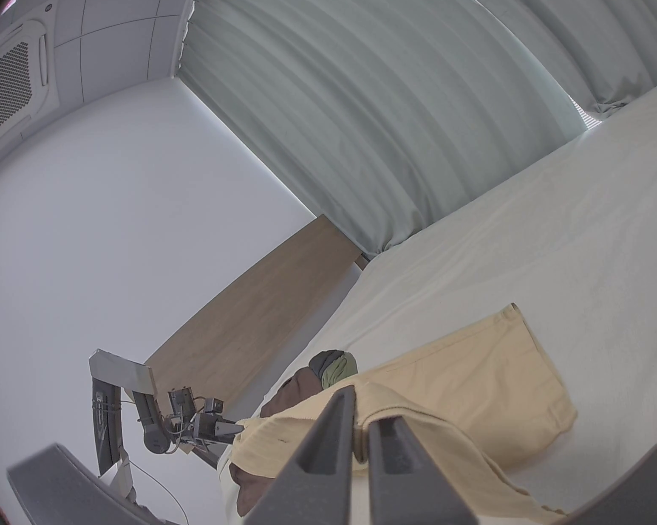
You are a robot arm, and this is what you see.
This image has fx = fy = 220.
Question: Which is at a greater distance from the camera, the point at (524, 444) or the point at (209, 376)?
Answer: The point at (209, 376)

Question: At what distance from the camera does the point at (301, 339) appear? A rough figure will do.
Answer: ~44 in

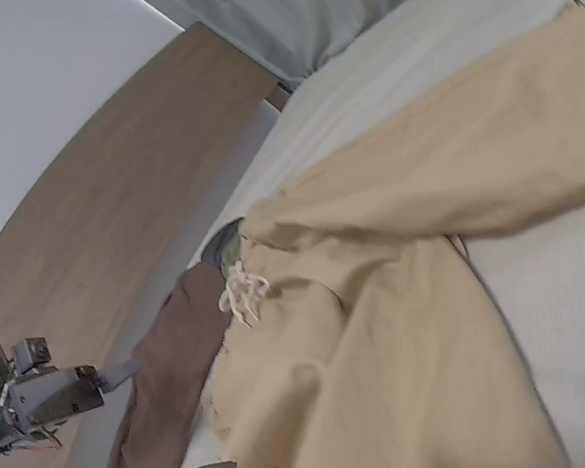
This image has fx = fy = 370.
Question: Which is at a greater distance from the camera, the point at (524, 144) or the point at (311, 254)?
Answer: The point at (311, 254)

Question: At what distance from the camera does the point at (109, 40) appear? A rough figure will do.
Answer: ~49 in

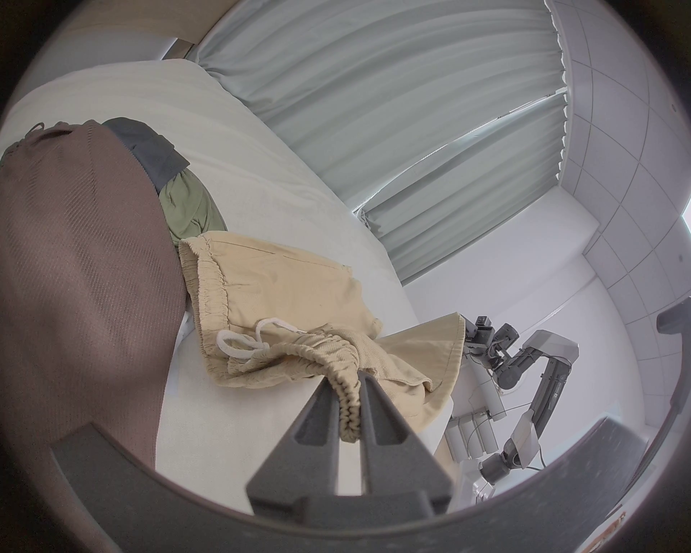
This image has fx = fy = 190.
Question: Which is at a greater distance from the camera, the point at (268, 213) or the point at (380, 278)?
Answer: The point at (380, 278)

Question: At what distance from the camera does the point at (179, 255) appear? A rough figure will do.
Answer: ~7 in

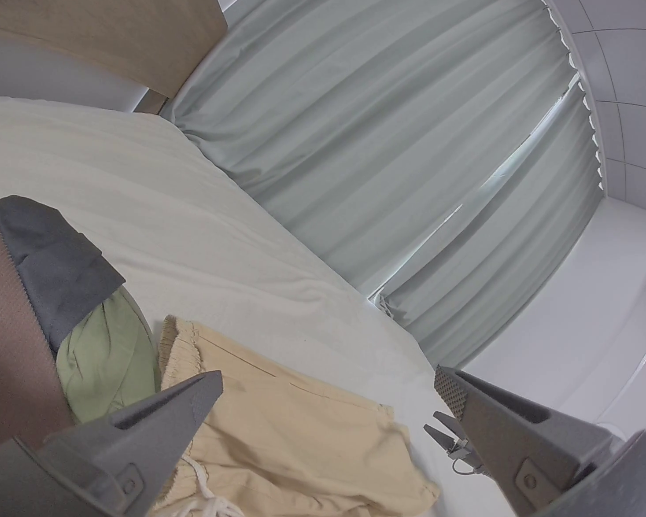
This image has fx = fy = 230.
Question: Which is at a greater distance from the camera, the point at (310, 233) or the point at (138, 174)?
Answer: The point at (310, 233)

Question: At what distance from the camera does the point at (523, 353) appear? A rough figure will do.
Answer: ~59 in

